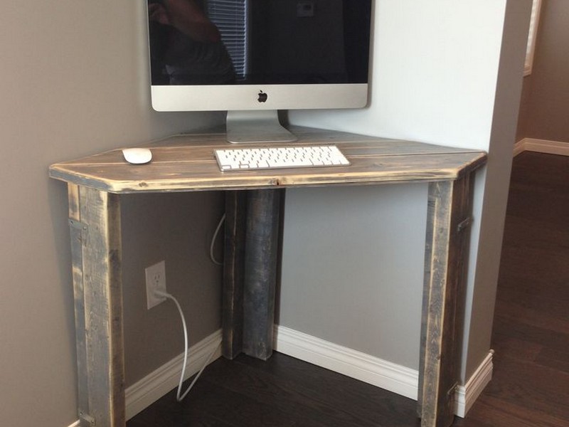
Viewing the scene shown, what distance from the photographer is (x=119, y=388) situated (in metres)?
1.41

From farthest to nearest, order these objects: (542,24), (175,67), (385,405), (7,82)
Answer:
(542,24)
(385,405)
(175,67)
(7,82)

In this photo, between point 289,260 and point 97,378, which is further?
point 289,260

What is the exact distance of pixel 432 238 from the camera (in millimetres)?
1544

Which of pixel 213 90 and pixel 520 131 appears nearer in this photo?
pixel 213 90

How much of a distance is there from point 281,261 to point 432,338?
0.61 metres

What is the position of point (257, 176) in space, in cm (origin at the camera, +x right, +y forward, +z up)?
(-6, 131, 8)

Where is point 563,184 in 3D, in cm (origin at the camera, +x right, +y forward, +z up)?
(185, 418, 19)

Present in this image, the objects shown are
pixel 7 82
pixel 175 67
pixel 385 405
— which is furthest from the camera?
pixel 385 405

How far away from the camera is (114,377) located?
139 centimetres

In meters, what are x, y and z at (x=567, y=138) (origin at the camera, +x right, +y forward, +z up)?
(2.24, 5.01, 0.59)

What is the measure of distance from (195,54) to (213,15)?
105mm

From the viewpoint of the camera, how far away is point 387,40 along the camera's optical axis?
5.60ft

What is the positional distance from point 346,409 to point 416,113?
0.87 metres

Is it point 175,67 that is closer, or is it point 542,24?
point 175,67

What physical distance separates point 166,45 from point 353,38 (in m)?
0.50

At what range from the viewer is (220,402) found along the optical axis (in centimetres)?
185

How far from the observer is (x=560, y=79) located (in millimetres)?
4910

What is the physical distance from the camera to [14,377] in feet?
4.66

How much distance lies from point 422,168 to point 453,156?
175mm

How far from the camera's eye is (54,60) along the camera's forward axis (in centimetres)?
136

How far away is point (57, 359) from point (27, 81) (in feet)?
2.15

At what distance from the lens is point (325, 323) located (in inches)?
79.7
